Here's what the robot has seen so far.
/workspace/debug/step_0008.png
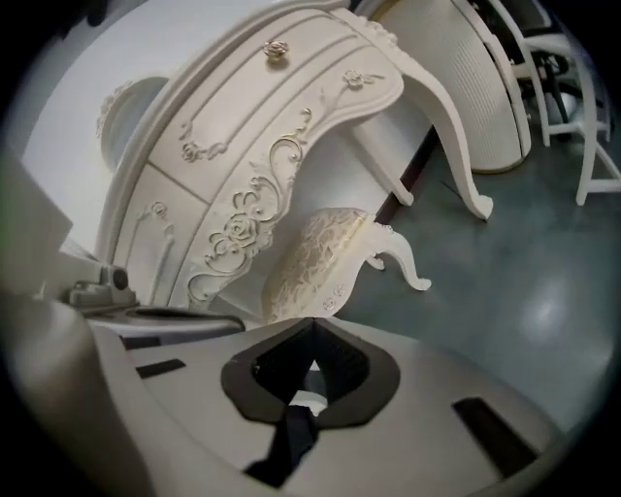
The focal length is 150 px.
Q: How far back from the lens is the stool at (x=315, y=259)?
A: 10.9 inches
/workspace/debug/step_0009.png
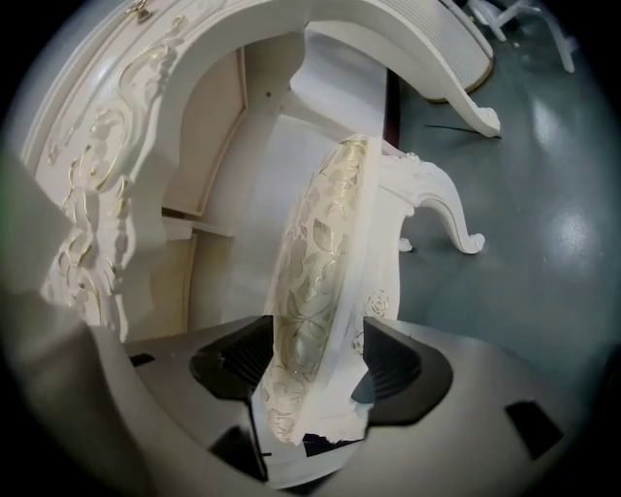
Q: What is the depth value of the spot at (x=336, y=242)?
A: 3.8 inches
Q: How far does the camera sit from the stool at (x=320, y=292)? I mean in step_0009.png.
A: 3.7 inches
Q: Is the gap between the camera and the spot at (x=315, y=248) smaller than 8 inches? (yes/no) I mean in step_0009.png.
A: yes
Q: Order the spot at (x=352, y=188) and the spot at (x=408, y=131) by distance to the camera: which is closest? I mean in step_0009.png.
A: the spot at (x=352, y=188)
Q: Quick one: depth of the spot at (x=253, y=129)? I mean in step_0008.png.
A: 5.5 inches
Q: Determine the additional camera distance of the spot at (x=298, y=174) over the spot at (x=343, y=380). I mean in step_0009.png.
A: 13.6 inches
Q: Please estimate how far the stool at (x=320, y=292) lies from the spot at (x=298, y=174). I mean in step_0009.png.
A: 17.4 inches
